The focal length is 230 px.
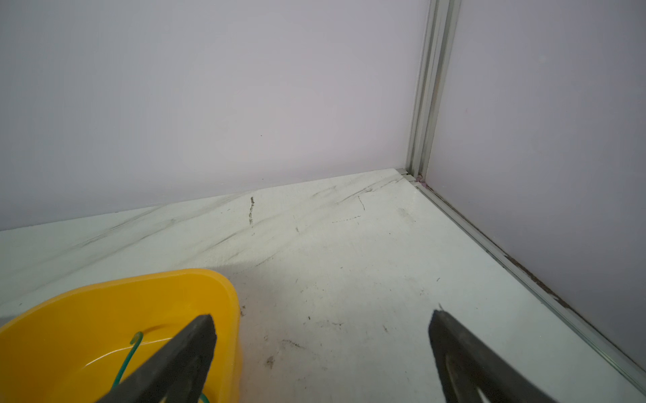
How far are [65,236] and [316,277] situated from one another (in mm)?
372

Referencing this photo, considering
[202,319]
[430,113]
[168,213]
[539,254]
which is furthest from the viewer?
[430,113]

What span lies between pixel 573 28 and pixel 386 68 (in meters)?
0.218

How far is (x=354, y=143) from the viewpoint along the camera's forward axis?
43.8 centimetres

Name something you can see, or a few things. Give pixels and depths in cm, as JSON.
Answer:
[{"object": "yellow bin", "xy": [105, 306], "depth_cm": 17.5}]

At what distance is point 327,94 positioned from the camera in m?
0.384

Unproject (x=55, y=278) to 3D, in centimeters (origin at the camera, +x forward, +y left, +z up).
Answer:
(26.5, 30.9, -9.2)

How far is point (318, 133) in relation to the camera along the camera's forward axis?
41.4 centimetres

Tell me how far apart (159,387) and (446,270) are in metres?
0.262

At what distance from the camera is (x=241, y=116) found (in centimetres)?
37.1

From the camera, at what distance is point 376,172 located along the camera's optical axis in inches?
17.38

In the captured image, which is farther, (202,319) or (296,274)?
(296,274)

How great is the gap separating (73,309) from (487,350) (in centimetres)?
25.6

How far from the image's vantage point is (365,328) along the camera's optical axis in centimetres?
20.1

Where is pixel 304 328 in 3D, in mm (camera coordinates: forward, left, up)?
(203, 13, -113)

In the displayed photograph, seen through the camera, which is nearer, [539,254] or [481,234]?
[539,254]

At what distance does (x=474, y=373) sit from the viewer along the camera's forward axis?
0.068 m

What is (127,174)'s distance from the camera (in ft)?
1.236
